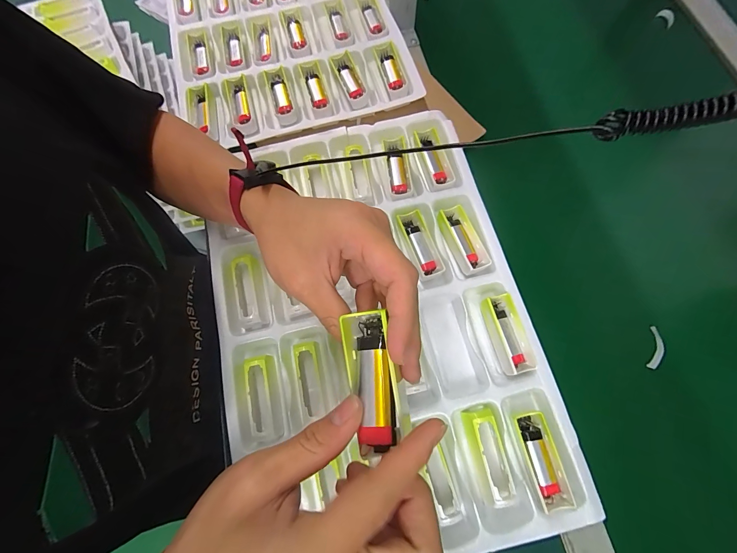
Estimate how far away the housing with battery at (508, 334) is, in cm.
33.5
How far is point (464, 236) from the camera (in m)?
0.361
